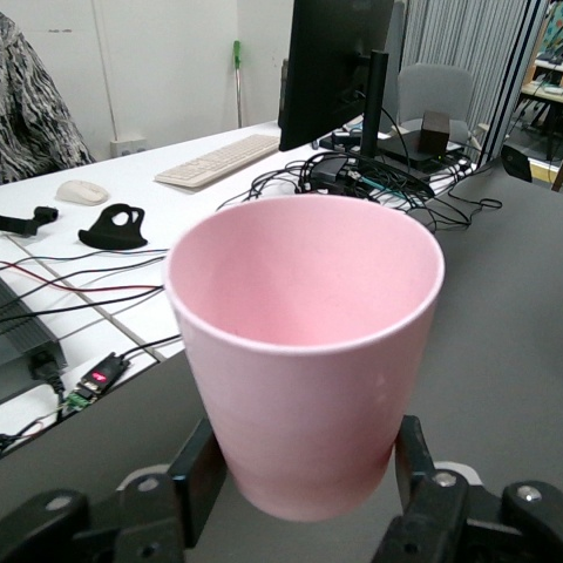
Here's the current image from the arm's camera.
1. Quick check: the pink cup at 303,296 wider than 30 mm? (yes/no)
Yes
2. I'm curious how long the pink cup at 303,296 is.
~99 mm
